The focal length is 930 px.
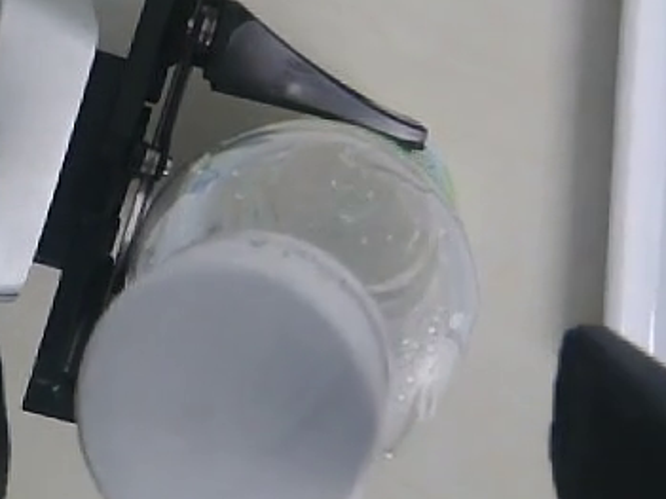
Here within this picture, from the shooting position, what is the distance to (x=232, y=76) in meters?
0.254

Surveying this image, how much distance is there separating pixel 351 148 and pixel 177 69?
100 mm

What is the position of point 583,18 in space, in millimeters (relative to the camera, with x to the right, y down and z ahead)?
(88, -82, 330)

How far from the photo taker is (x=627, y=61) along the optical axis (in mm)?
327

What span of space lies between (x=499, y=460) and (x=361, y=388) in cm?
24.7

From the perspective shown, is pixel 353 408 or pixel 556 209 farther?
pixel 556 209

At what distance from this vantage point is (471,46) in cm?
33.4

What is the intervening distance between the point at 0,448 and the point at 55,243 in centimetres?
15.0

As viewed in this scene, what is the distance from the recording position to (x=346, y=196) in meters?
0.160

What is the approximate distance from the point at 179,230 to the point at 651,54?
225 millimetres

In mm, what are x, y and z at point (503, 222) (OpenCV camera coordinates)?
(61, -10, 341)

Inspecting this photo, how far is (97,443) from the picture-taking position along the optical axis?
119 millimetres

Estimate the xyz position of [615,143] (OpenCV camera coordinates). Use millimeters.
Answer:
(98, -38, 333)

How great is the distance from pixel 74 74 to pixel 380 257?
0.257ft

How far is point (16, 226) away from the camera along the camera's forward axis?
19.2 centimetres

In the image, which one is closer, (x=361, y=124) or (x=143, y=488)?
(x=143, y=488)

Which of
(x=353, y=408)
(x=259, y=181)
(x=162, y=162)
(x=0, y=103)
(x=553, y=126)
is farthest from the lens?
(x=553, y=126)

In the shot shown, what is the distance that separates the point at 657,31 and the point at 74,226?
208mm

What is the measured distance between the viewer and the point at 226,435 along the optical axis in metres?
0.117

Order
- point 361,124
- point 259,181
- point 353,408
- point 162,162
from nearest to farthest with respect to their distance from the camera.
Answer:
point 353,408, point 259,181, point 162,162, point 361,124

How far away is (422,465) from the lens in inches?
13.89

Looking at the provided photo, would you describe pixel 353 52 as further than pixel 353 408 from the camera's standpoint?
Yes

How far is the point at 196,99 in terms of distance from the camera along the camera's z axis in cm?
33.9
